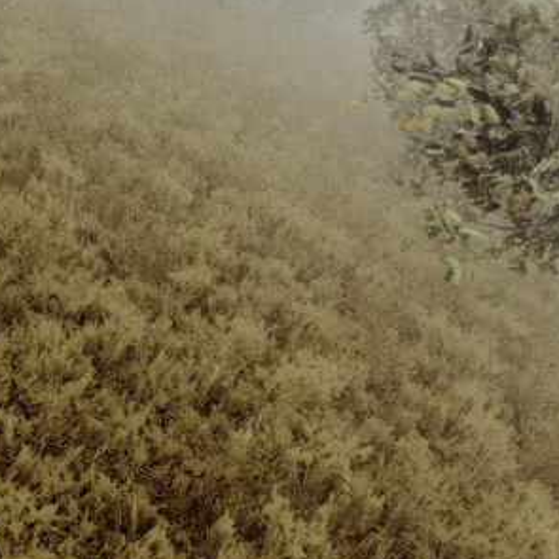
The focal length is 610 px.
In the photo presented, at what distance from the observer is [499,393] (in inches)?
249

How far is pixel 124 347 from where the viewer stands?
453cm

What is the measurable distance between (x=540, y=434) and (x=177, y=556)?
3911 millimetres

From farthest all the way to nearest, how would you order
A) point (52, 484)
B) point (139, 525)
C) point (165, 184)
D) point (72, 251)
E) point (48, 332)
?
point (165, 184) > point (72, 251) > point (48, 332) > point (139, 525) > point (52, 484)

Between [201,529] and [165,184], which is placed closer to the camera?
[201,529]

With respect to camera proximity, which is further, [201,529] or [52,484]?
[201,529]

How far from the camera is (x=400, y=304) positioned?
23.8 feet

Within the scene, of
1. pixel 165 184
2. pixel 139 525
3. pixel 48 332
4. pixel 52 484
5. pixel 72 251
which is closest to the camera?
pixel 52 484

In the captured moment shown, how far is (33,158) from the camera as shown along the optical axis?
673 centimetres

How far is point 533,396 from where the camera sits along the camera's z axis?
645cm

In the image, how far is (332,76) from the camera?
69.2ft

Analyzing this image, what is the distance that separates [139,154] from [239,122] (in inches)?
118

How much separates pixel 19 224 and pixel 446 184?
857cm

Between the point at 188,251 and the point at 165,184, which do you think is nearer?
the point at 188,251

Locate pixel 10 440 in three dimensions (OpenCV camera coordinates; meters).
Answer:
(-1.61, 0.96, 3.47)

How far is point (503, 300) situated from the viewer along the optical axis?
8687 mm

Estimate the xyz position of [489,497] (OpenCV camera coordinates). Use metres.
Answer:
(1.42, 1.50, 4.34)

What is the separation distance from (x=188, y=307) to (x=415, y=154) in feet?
26.6

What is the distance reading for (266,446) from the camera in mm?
4300

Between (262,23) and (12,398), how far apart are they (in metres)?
25.4

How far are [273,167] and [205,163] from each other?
4.85 ft

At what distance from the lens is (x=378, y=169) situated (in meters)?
12.0

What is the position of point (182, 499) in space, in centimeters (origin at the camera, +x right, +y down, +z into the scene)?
(-59, 133, 361)
